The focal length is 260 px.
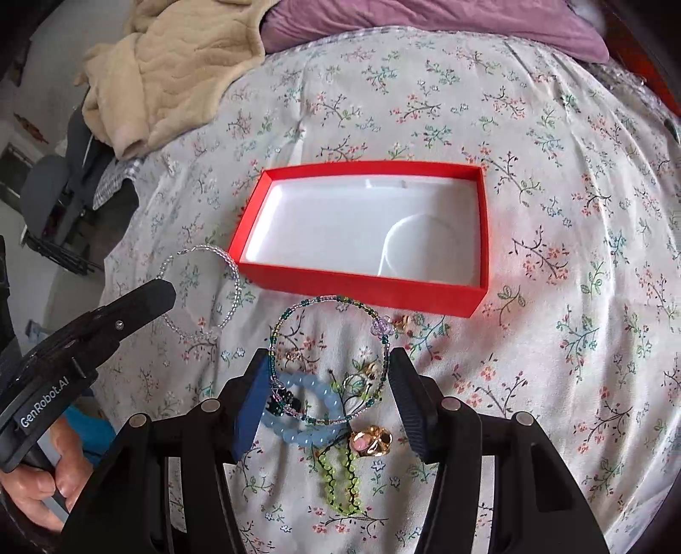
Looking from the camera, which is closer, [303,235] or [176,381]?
[303,235]

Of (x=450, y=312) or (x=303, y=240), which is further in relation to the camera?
(x=303, y=240)

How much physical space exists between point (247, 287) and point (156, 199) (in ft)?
1.25

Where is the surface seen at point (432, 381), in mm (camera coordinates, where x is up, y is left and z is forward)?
(-35, -37, 89)

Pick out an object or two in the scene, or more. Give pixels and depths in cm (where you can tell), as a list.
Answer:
- multicoloured beaded bracelet (324, 305)
- blue bead bracelet (296, 434)
- green bead strand (341, 482)
- floral bedsheet (553, 213)
- red box (362, 286): 16.1 cm
- beige blanket (170, 64)

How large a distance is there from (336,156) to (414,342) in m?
0.20

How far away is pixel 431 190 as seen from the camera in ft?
0.56

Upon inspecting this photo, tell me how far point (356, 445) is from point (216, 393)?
13.6 cm

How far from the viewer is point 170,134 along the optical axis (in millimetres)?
425

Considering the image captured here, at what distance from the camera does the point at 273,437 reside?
0.607ft

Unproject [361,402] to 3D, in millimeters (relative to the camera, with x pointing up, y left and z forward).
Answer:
(-83, -20, 177)

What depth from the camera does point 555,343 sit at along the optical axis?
13.4 cm

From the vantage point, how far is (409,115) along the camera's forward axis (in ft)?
0.80

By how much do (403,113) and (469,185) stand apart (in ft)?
0.52

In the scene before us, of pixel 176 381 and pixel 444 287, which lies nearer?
pixel 444 287

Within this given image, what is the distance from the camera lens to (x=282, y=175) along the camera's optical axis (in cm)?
21.3

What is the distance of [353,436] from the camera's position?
16.8 centimetres

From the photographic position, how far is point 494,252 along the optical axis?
0.17 meters
